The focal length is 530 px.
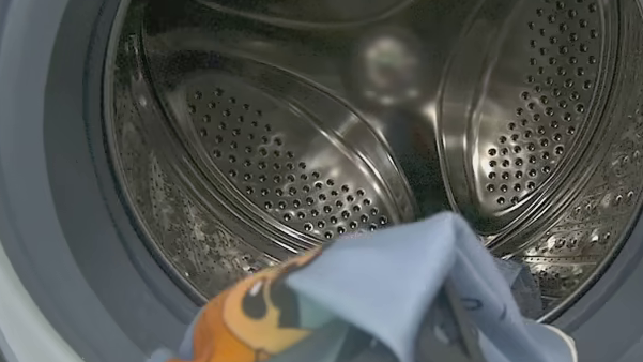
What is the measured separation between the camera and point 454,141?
23.21 inches

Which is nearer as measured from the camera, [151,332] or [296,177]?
[151,332]

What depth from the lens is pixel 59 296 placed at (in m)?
0.259

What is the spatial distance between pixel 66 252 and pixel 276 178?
15.66 inches

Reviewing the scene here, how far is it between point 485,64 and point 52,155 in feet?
1.439

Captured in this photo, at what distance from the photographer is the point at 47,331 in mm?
272

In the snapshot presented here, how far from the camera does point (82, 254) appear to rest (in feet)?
0.854

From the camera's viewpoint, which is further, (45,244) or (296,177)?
(296,177)

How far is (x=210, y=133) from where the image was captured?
632 mm

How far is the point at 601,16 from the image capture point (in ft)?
1.679

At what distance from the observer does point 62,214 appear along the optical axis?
0.245 metres

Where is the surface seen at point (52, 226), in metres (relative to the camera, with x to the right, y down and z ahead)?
(-0.111, 0.019, 0.243)

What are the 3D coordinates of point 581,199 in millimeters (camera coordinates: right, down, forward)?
(289, 21, 551)

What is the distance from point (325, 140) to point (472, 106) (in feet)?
0.563

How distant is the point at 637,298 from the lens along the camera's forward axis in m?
0.253

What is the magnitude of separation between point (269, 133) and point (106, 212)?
34.5 cm
